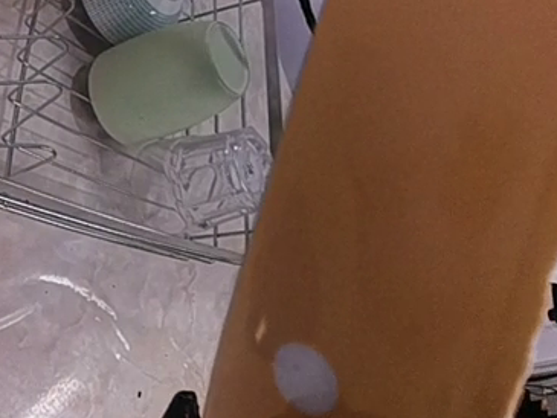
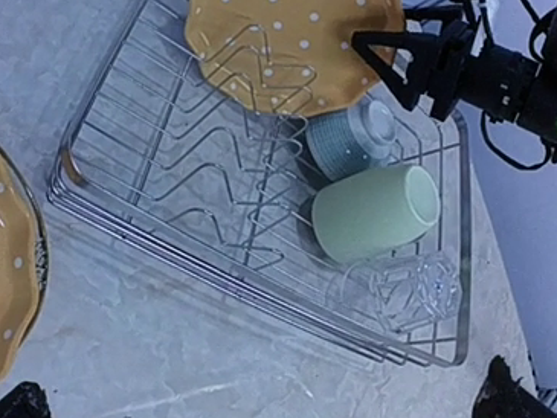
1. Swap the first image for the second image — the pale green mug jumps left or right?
right
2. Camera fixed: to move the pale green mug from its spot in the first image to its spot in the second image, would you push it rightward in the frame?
yes
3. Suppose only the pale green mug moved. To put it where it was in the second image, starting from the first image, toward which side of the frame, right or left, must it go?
right
